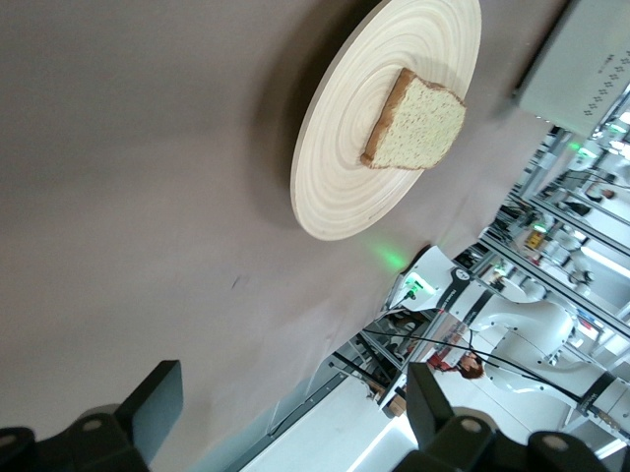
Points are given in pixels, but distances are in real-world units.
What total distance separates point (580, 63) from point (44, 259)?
865mm

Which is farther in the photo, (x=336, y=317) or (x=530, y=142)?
(x=530, y=142)

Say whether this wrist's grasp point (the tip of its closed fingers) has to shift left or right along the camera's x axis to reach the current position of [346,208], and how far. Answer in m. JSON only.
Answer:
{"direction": "right", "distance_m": 0.047}

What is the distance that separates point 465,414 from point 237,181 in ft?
0.95

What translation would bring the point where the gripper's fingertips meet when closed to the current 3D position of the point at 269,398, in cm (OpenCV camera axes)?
(-9.8, 28.8, 67.5)

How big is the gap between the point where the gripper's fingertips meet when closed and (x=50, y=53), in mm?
210

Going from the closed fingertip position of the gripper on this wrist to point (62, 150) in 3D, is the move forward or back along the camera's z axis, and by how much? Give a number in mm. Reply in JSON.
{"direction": "forward", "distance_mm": 67}

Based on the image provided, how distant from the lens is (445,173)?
30.98 inches

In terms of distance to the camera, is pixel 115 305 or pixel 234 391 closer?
pixel 115 305

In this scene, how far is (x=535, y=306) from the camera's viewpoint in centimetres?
95.2

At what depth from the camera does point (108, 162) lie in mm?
257

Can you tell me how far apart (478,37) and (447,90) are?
0.06 meters

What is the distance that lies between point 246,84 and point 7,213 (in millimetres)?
184

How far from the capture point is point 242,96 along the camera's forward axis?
1.000 ft

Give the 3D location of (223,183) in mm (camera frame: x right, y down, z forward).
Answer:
(-86, -52, 347)

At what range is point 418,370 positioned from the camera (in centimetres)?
13.9

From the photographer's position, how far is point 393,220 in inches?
28.68

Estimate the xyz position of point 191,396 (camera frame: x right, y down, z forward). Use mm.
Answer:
(-185, 229, 554)

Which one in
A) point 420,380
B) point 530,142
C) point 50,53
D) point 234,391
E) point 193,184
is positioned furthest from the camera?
point 530,142

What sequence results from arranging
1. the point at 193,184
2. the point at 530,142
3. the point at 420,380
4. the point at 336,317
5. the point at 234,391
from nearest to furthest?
the point at 420,380 → the point at 193,184 → the point at 234,391 → the point at 336,317 → the point at 530,142

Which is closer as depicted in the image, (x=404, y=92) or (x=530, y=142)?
(x=404, y=92)

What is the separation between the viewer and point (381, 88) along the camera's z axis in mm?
413

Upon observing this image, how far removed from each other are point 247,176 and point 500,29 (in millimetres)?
474

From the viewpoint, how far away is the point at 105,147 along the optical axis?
25.0cm

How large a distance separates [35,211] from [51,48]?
0.331 ft

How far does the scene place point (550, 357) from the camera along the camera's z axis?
88.3cm

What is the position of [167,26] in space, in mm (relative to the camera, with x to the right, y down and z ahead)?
(-92, -132, 233)
